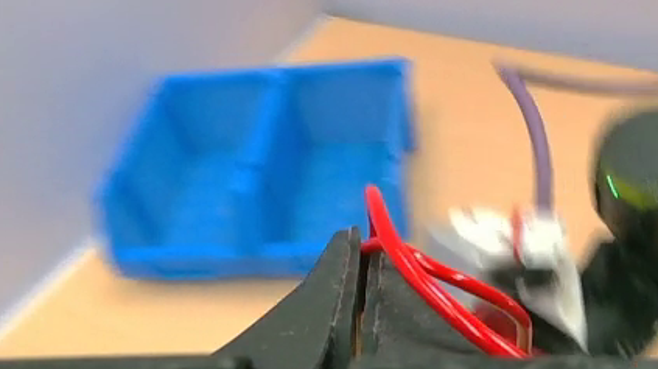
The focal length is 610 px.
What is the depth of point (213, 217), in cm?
70.7
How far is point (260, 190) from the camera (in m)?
0.590
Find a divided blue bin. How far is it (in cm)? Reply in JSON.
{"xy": [245, 167], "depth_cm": 60.0}
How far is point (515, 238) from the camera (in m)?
0.266
